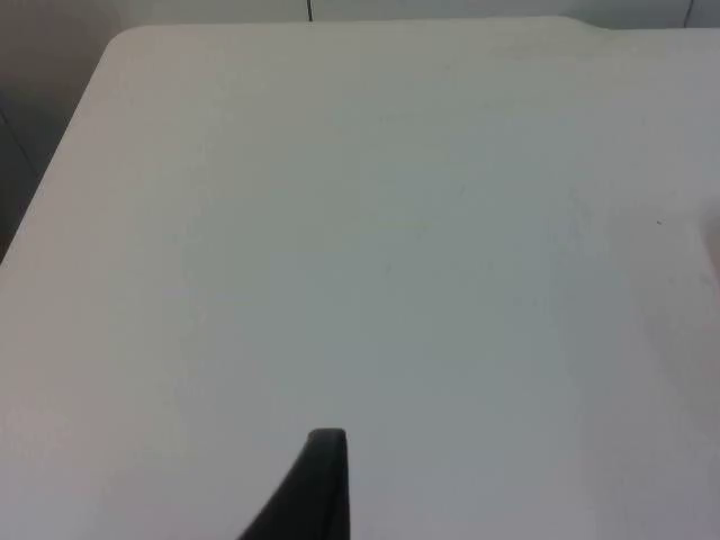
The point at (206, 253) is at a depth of 0.533 meters.
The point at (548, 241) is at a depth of 0.530 meters.
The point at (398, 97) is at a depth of 0.655 meters.
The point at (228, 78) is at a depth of 0.685 meters.
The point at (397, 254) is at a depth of 0.526 meters.
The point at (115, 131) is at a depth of 0.635 meters.
